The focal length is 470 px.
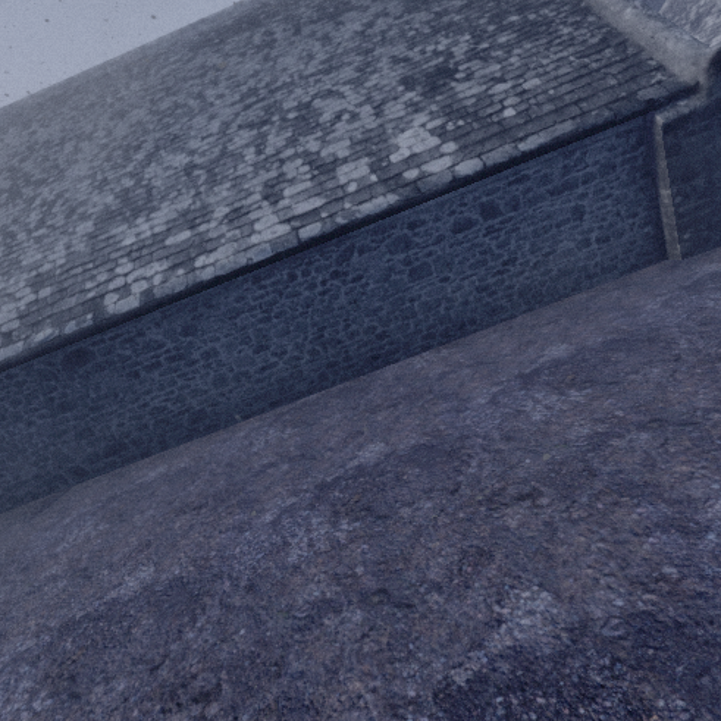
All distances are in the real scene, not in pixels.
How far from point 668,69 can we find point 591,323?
489cm

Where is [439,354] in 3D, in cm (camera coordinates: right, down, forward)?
(153, -11, 904)

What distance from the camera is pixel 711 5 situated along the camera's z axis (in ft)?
64.5

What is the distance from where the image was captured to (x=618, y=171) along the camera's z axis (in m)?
8.68

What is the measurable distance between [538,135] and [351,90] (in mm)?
4192

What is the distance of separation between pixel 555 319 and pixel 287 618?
672 centimetres

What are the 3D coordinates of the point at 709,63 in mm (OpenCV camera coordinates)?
(5781, -4901, 7833)

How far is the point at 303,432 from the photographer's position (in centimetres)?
803

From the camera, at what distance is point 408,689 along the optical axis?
128 inches

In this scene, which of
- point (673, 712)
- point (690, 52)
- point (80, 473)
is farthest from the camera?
point (80, 473)

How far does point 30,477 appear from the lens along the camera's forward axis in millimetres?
9807

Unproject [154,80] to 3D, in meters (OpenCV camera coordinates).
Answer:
(-5.37, -7.32, 12.36)

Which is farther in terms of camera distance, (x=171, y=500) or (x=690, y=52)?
(x=690, y=52)

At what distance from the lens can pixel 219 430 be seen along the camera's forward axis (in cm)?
968

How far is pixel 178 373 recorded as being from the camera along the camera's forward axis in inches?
367

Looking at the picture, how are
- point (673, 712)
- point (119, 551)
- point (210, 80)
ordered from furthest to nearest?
1. point (210, 80)
2. point (119, 551)
3. point (673, 712)

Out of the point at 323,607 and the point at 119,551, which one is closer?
the point at 323,607

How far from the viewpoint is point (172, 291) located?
28.5 feet

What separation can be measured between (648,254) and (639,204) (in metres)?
0.98

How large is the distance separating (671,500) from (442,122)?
7825mm

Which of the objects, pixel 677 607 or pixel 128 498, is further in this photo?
pixel 128 498

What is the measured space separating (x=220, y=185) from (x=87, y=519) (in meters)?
6.80

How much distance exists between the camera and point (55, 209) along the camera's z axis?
10632 mm
